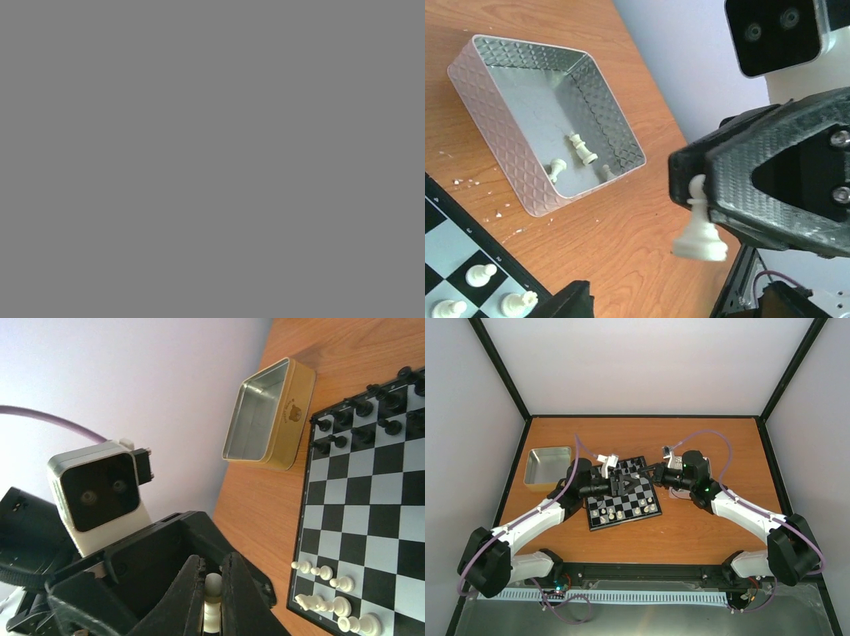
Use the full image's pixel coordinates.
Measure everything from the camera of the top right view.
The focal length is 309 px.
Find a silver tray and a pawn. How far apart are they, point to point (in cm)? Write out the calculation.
Silver tray: pixel (494, 103), depth ≈ 27.2 cm
Pawn: pixel (698, 231), depth ≈ 8.6 cm
Gap across the image ≈ 19.0 cm
Depth gap = 27.2 - 8.6 = 18.6 cm
Distance = √(gap across the image² + depth gap²) = √(19.0² + 18.6²) = 26.6 cm
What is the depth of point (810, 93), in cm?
15.6
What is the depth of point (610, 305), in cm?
33.8
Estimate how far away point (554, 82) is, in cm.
40.2
